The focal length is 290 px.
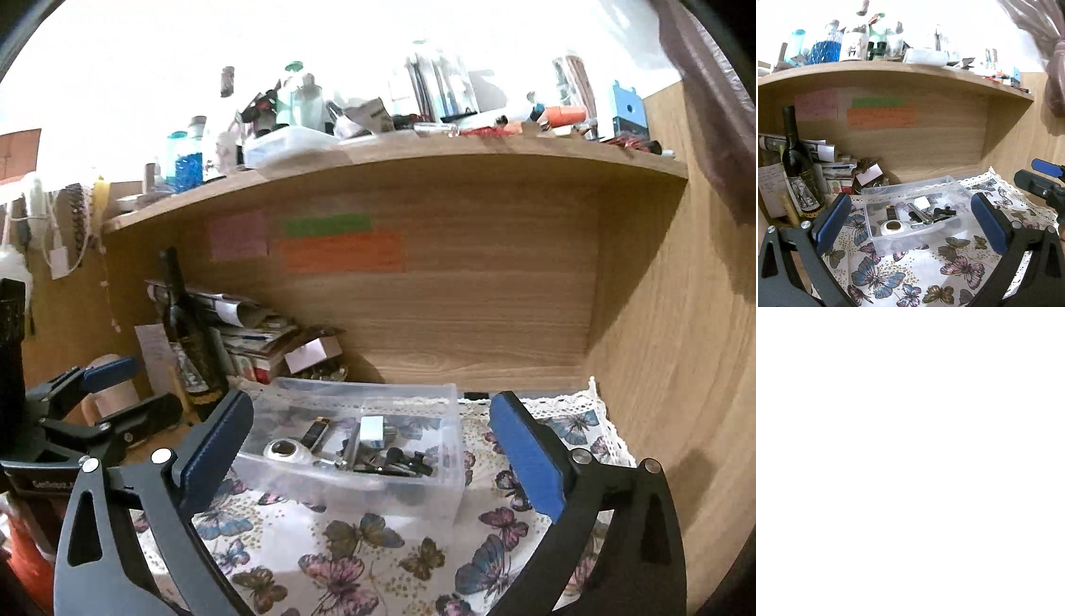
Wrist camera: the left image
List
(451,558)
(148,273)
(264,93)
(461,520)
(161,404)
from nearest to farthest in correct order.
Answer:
(161,404) → (451,558) → (461,520) → (264,93) → (148,273)

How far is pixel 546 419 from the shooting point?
344mm

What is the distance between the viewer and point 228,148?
0.259m

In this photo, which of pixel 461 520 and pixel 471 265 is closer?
pixel 461 520

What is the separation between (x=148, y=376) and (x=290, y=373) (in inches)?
11.35

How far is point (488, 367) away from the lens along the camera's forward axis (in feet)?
1.476

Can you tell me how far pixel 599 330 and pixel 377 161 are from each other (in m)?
0.392

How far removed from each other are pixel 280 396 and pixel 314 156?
338 millimetres

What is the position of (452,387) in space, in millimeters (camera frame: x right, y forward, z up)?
(105, 352, -92)

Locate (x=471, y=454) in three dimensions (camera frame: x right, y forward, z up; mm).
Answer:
(127, 322, -174)

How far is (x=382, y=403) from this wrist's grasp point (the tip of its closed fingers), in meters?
0.323

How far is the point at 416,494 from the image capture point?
227 mm

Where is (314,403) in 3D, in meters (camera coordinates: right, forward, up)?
(-0.084, 0.427, -0.135)

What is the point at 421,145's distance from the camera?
0.184 m

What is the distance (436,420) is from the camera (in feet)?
1.287

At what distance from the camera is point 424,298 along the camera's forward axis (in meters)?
0.443

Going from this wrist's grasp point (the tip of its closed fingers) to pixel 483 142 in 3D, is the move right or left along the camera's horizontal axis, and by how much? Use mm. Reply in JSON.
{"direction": "right", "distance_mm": 79}

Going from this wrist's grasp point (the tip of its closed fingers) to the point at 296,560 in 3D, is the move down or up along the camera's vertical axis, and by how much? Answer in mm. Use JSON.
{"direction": "down", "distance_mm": 199}

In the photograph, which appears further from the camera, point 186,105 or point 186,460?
point 186,105

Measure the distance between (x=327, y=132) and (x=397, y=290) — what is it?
252mm

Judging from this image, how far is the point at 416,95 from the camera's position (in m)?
0.307

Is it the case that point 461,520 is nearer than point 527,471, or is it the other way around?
point 527,471

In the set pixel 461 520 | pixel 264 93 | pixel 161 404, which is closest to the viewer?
pixel 161 404

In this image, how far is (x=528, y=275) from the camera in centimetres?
38.6

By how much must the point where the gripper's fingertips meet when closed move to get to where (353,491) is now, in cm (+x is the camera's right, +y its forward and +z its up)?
(-1.7, 11.5, -13.4)

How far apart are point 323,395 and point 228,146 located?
1.155 ft

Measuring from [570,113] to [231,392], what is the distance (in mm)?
316
